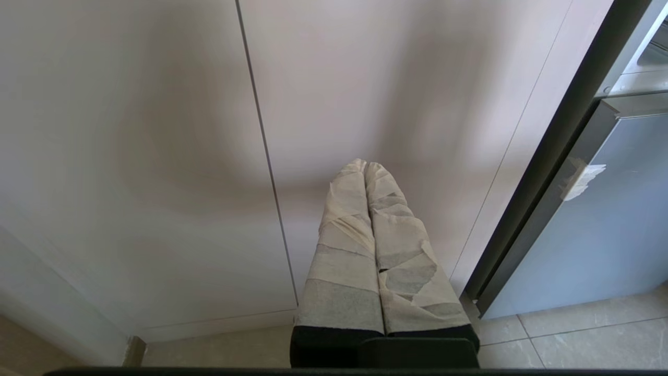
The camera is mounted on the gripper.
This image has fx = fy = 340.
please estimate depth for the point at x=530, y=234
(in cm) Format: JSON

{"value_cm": 78.5}

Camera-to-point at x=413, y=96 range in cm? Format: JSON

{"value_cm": 53.8}

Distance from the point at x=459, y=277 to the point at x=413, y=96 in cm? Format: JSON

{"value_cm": 66.6}

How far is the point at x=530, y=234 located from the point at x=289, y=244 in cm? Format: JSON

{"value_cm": 54.9}

